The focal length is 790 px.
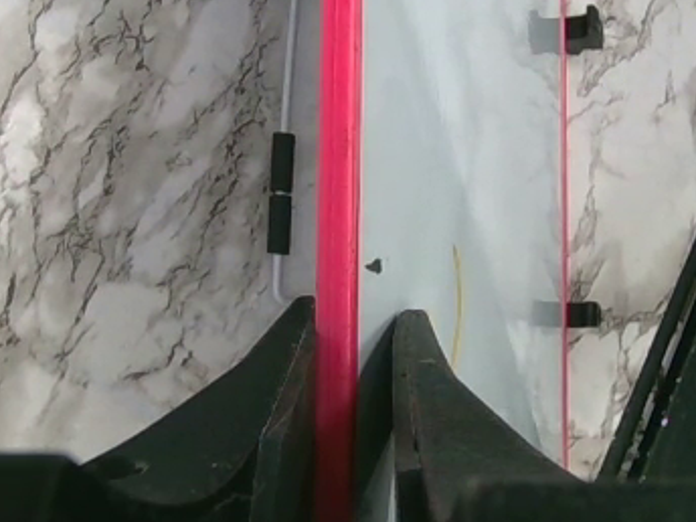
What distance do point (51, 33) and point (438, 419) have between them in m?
0.282

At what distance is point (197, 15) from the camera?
1.124 feet

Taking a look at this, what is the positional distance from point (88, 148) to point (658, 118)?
321 mm

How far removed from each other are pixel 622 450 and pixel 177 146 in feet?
0.954

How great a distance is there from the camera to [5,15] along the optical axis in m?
0.310

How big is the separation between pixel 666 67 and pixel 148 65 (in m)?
0.305

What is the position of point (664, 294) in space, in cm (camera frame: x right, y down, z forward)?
(18.5, 1.9, 45.5)

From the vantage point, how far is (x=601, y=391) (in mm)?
433

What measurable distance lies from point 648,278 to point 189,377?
0.268 m

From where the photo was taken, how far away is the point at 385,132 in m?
0.147

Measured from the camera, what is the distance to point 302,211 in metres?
0.356

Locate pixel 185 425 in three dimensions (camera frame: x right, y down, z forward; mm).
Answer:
(-18, 18, 90)

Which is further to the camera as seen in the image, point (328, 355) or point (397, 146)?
point (397, 146)

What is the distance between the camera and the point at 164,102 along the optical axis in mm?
336

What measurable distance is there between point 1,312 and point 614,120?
1.083 feet

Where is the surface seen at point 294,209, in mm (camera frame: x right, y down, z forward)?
(-24, -23, 355)

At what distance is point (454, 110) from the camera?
20.0 cm

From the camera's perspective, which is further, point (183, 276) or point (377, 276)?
point (183, 276)

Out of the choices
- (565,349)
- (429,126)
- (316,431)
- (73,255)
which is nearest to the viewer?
(316,431)

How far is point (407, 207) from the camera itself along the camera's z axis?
15.9 centimetres

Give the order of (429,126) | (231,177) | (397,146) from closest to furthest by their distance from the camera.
(397,146) < (429,126) < (231,177)

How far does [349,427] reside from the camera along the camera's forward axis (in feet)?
0.392

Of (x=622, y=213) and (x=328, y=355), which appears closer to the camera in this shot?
(x=328, y=355)
